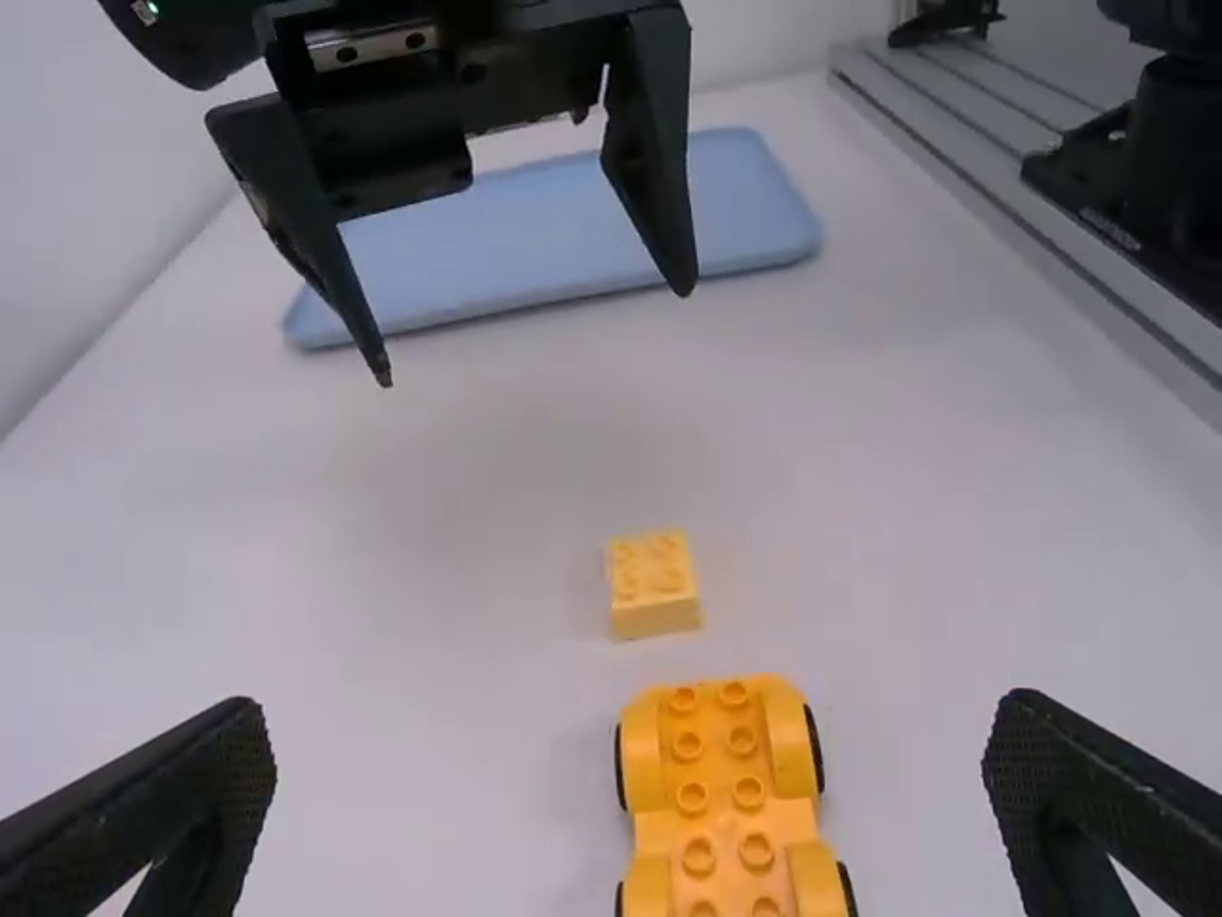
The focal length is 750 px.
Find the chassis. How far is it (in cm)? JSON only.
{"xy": [734, 803], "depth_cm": 21.1}
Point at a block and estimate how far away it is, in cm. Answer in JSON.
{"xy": [653, 583], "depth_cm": 28.3}
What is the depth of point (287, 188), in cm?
19.3
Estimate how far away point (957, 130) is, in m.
0.56
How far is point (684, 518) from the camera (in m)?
0.33
